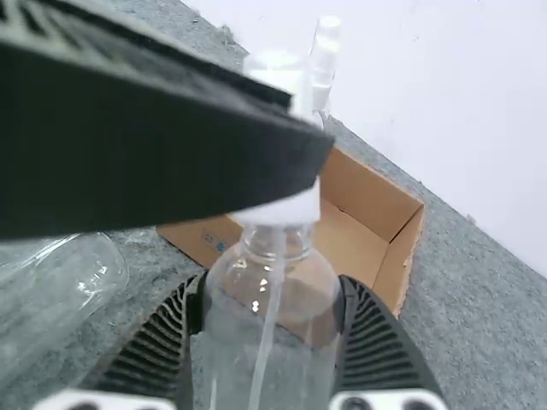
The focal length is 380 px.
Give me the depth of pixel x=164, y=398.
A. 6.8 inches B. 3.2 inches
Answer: B.
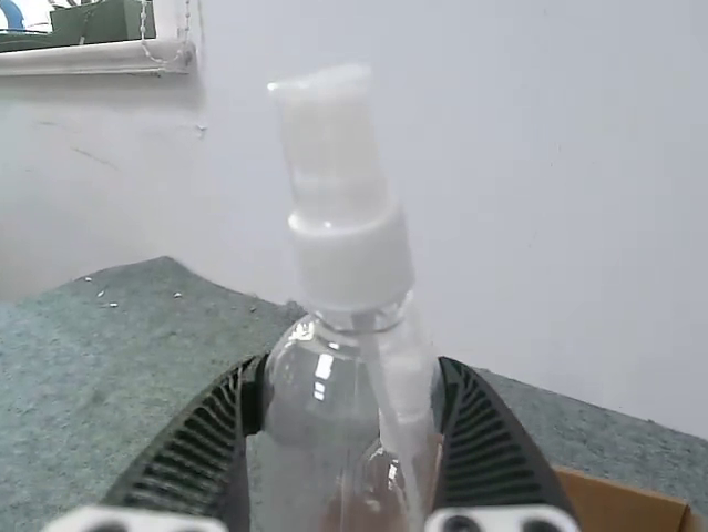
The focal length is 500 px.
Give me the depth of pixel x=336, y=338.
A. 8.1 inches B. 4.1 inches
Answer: B.
